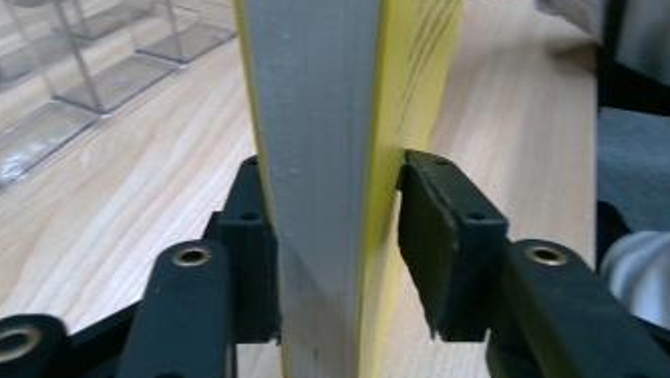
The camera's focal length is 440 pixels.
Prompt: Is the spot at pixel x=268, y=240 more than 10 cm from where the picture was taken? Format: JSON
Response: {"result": false}

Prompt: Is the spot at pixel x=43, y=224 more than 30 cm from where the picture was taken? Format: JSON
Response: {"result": false}

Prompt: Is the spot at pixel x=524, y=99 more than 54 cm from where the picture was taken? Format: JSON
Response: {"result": false}

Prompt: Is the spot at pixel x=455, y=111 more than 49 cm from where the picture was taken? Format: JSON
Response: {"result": false}

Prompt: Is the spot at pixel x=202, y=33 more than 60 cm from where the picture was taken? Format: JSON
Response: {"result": false}

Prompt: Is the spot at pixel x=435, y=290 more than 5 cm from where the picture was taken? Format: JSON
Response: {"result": true}

